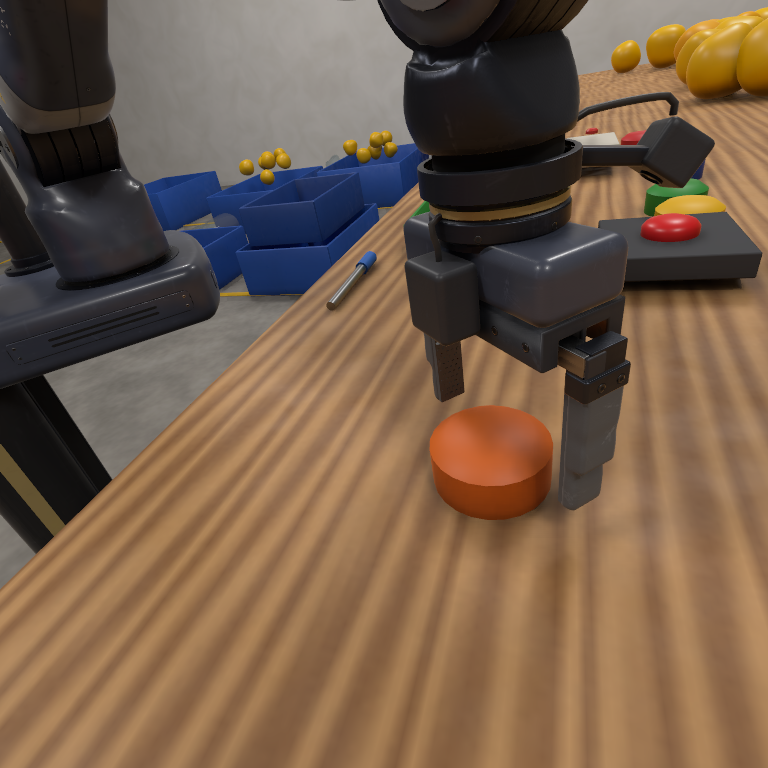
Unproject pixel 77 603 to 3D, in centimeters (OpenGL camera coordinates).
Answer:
(-17.8, -12.7, -27.5)

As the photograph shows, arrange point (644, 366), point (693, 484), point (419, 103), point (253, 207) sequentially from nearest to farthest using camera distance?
point (419, 103) → point (693, 484) → point (644, 366) → point (253, 207)

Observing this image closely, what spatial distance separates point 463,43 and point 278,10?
679.6cm

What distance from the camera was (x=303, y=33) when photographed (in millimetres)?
5465

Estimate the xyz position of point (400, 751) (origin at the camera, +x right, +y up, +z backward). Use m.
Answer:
(0.007, -0.147, -0.190)

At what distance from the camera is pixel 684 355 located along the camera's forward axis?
37.9 centimetres

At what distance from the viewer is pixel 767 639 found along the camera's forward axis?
20.2 centimetres

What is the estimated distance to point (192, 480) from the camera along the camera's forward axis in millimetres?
349

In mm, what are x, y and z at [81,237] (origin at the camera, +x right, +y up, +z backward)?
(-366, 177, -575)

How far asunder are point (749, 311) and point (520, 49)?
1.219ft

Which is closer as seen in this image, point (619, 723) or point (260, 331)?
point (619, 723)

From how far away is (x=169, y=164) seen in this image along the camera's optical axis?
273.33 inches

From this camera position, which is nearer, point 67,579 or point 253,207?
point 67,579

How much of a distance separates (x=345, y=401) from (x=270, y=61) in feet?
22.167

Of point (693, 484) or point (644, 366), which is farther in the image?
point (644, 366)

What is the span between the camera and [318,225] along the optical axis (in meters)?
2.570

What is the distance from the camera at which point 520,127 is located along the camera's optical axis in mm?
171

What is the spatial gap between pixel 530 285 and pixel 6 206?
0.808 m

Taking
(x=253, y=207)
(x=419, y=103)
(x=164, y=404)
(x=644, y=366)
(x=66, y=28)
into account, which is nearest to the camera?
(x=419, y=103)

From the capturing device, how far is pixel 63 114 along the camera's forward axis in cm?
48.4

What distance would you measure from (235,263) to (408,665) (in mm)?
3313

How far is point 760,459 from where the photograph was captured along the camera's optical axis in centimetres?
28.2

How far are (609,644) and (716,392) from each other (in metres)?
0.216
